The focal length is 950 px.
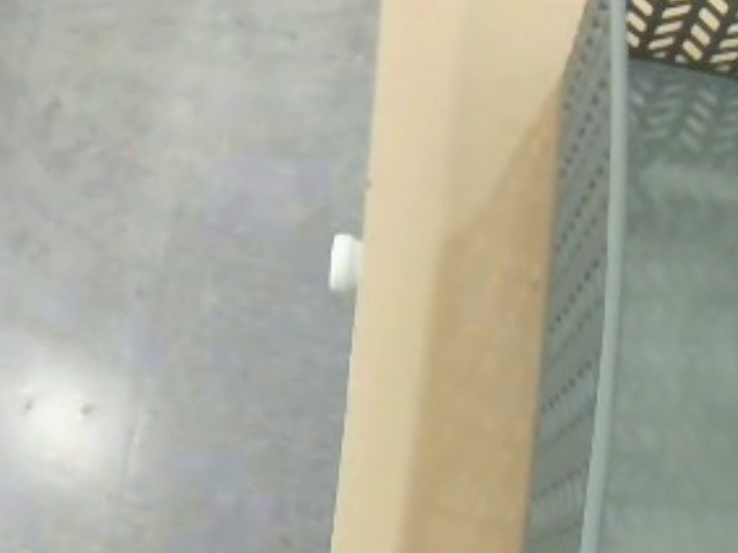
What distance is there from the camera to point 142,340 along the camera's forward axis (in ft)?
4.170

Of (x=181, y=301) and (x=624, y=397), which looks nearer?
(x=624, y=397)

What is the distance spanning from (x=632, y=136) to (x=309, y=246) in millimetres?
927

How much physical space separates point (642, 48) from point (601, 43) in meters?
0.119

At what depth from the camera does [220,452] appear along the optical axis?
48.28 inches

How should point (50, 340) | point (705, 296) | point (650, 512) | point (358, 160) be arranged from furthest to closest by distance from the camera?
1. point (358, 160)
2. point (50, 340)
3. point (705, 296)
4. point (650, 512)

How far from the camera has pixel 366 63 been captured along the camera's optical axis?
56.20 inches

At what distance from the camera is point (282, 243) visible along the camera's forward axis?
4.347 ft

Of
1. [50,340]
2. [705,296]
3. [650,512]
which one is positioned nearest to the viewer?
[650,512]

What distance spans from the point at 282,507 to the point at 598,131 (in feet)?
3.214

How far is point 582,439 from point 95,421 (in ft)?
3.470

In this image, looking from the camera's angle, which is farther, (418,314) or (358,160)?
(358,160)

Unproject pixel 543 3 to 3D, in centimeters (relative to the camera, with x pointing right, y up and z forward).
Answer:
(8.7, 13.5, 45.0)

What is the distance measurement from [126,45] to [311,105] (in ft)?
1.017

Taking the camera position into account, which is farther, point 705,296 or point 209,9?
point 209,9

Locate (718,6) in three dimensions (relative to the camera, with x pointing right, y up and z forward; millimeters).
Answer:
(157, 123, 394)

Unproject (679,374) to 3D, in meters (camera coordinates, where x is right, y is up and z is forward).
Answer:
(0.133, -0.038, 0.389)

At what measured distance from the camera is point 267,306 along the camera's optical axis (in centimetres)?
129.4

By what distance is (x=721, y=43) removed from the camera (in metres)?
0.414

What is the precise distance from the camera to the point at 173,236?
1322 mm

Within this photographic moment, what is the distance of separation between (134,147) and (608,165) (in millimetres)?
1166

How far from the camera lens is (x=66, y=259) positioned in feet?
4.277

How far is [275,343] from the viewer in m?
1.278
